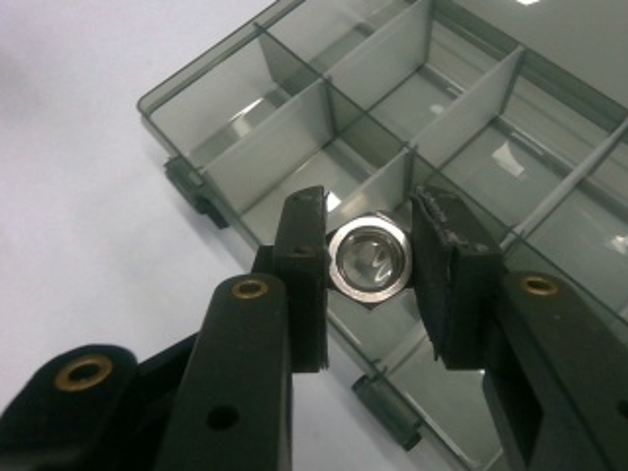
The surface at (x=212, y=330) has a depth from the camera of 65mm.
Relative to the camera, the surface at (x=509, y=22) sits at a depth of 218mm.
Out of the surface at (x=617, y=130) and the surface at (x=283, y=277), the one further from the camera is the surface at (x=617, y=130).
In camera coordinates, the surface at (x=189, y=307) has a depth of 187mm.
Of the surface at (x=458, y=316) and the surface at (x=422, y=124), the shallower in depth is the surface at (x=458, y=316).
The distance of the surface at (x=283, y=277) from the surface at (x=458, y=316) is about 32mm.
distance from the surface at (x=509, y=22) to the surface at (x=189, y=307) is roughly 215mm
